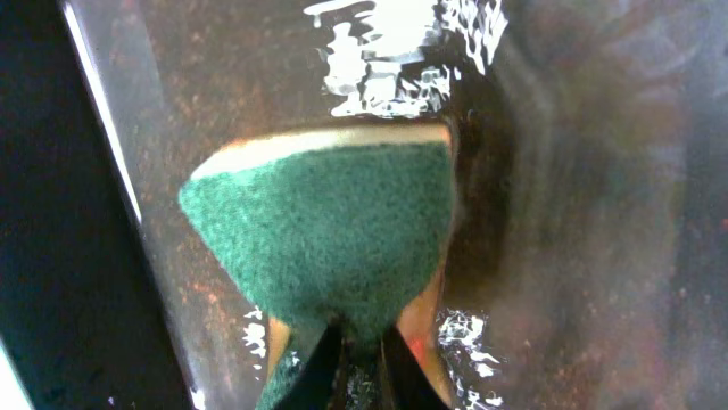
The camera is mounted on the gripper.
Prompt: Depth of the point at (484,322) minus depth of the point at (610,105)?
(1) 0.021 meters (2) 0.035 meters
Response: (1)

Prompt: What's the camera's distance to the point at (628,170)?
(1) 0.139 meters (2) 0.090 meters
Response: (2)

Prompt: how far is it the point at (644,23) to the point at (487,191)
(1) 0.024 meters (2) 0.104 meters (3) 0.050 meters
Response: (3)

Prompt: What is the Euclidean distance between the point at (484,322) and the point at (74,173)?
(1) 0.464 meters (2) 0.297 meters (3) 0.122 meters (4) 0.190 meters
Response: (3)

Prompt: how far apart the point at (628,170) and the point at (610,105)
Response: 0.017 meters

